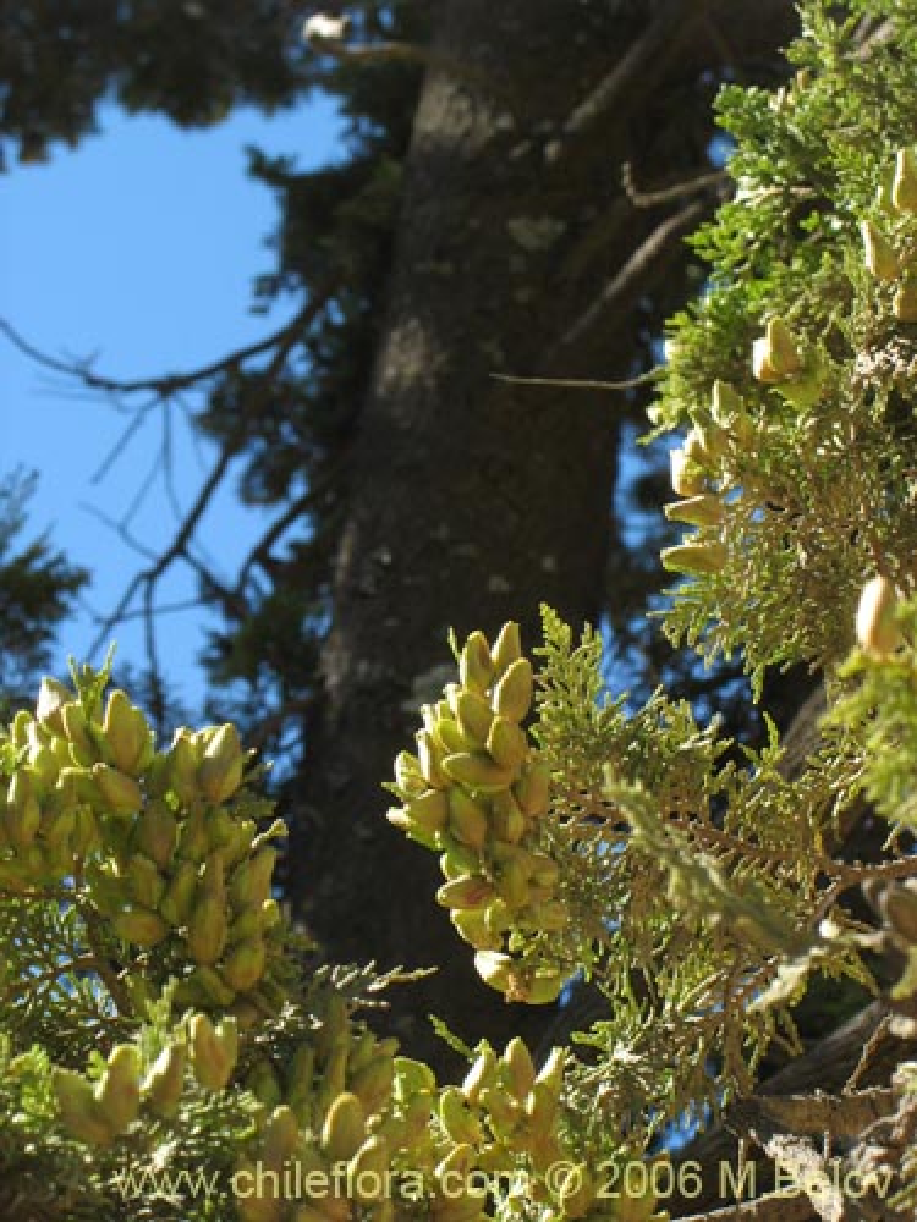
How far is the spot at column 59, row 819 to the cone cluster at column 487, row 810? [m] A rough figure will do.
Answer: It's about 0.07 m.
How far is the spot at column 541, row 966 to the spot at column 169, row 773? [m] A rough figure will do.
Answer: It's about 0.07 m.
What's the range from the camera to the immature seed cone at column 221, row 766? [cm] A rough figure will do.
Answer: I'd say 48 cm.
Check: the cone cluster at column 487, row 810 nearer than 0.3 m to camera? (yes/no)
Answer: no
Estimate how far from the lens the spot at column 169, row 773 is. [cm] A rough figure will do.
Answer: It's 48 cm away.
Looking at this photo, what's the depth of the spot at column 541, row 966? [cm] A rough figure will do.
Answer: I'd estimate 49 cm.
